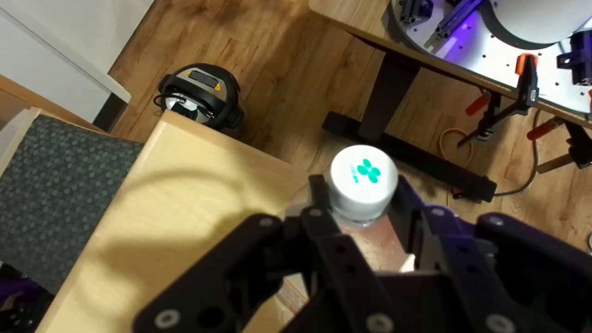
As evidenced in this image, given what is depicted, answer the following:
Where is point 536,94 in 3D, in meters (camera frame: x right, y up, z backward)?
(0.352, 0.107, -0.501)

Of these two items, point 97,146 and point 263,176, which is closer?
point 263,176

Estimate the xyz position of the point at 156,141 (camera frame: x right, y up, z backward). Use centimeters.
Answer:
(-24.9, 4.5, -59.6)

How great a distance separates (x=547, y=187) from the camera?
1.284m

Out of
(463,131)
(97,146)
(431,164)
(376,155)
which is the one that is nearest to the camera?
(376,155)

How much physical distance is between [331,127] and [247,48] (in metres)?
0.562

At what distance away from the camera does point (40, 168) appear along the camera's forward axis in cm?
94.3

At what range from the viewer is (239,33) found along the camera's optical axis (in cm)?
153.8

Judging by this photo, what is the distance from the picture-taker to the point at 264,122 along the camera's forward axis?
1.424 meters

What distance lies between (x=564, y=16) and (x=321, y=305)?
604 mm

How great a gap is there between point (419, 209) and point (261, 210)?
44.2 centimetres

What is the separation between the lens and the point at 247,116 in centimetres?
143.5

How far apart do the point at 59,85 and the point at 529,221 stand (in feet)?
5.757

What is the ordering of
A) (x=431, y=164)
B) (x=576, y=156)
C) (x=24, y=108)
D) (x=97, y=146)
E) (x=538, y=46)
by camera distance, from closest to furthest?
(x=538, y=46) < (x=576, y=156) < (x=97, y=146) < (x=24, y=108) < (x=431, y=164)

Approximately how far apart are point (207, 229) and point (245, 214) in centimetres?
6.6

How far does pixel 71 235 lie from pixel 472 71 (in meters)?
1.008

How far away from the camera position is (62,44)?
1.124 meters

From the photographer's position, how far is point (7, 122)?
3.313ft

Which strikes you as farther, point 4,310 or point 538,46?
point 4,310

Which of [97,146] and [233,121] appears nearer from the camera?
[97,146]

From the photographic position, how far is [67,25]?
3.877ft

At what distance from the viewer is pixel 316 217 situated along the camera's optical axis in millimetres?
125

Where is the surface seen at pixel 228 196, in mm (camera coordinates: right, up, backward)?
(-117, -49, -567)
